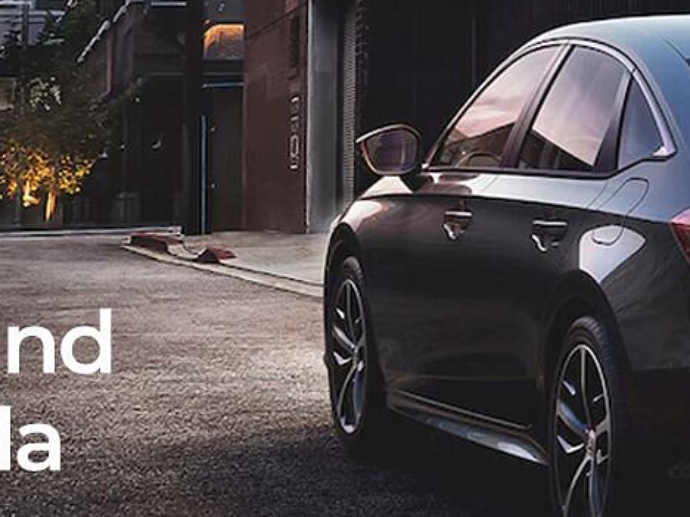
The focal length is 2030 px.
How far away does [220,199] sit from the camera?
158 feet

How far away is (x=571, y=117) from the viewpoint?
5.28 metres

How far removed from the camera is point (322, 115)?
3083 cm

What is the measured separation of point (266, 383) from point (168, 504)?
10.8 ft

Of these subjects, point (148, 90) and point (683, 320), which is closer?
point (683, 320)

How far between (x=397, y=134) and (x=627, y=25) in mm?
1127

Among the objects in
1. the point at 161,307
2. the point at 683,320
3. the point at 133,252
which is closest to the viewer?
the point at 683,320

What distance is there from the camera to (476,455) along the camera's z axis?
22.3 feet

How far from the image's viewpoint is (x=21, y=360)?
35.4ft

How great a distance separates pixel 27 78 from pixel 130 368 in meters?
63.5

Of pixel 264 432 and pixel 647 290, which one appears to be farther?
pixel 264 432

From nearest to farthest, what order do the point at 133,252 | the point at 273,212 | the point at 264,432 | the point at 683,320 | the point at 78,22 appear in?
the point at 683,320
the point at 264,432
the point at 133,252
the point at 273,212
the point at 78,22

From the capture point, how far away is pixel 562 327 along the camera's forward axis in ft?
15.6

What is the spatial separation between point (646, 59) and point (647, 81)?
0.45 ft

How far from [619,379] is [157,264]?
20.2 meters

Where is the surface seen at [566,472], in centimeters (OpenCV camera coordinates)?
(52, 50, 475)

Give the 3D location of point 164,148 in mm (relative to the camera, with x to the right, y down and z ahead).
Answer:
(-5602, -3528, 66543)

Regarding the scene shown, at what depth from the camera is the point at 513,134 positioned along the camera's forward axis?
18.6ft

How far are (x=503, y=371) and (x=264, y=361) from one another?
5.20 metres

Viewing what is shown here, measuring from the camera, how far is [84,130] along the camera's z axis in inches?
2779

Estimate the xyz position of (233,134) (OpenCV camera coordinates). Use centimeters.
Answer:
(-284, -326, 5460)

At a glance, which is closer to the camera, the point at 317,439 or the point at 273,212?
the point at 317,439

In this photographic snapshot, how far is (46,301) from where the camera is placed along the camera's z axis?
16346mm
